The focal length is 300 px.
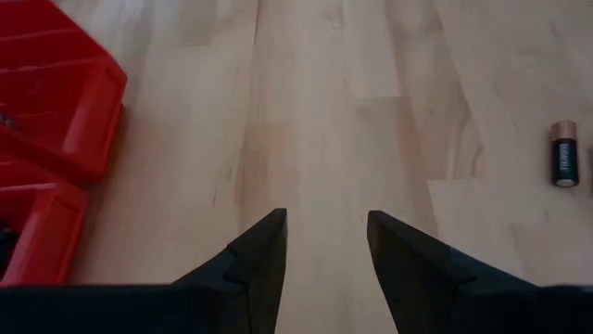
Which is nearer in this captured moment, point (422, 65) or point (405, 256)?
point (405, 256)

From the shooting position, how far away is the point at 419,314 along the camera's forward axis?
70 mm

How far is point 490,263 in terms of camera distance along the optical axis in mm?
189

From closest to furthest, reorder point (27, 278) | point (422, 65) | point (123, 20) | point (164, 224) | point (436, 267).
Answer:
point (436, 267), point (27, 278), point (164, 224), point (422, 65), point (123, 20)

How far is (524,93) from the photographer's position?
243mm

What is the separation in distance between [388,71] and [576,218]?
0.570 ft

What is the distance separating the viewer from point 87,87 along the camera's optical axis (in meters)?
0.230

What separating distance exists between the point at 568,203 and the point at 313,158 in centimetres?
17.7

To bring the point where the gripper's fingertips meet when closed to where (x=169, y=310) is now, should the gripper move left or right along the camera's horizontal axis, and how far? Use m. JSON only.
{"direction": "left", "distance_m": 0.025}

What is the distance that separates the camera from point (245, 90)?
0.902 feet

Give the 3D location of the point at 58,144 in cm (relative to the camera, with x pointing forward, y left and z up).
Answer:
(26.6, 21.5, 2.3)

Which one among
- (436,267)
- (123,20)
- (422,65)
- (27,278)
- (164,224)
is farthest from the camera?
(123,20)

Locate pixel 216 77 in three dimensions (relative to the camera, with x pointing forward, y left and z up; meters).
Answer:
(0.286, 0.079, 0.088)

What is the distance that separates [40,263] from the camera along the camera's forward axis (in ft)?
0.593

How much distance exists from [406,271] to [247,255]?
0.132ft

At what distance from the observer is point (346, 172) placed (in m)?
0.228

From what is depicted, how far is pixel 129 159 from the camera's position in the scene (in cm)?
25.4

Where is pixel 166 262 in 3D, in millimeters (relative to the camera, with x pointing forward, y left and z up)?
(211, 93, -65)

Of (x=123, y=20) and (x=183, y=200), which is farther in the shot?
(x=123, y=20)

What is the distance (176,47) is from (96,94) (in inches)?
4.33

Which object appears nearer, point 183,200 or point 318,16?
point 183,200

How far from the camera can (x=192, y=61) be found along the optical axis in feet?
0.981

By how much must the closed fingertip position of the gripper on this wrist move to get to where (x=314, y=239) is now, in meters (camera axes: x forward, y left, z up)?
(0.098, -0.001, -0.029)

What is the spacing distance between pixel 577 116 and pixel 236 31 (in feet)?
1.020

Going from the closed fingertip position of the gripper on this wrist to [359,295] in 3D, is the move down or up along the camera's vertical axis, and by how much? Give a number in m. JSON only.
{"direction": "down", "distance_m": 0.060}

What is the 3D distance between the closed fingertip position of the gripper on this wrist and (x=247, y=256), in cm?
4.6

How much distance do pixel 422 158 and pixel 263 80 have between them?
0.511 ft
